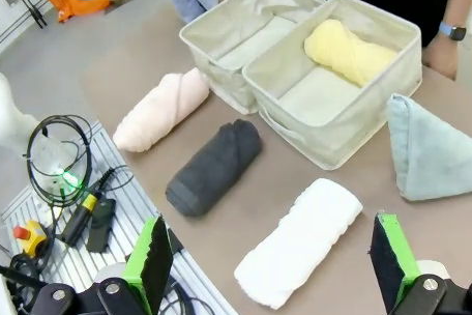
In this shot, the vertical image direction of the white towel at column 282, row 262 with respect to the pale teal towel at column 441, row 162 is down.
If the dark grey roll were picked up and set down at the pale teal towel at column 441, row 162, it would have traveled across the image to the right.
Which way the white towel at column 282, row 262 moves to reach the pale teal towel at column 441, row 162, left or right in the image: right.
Sliding the white towel at column 282, row 262 over to the dark grey roll would move it in the image in this vertical direction: up.
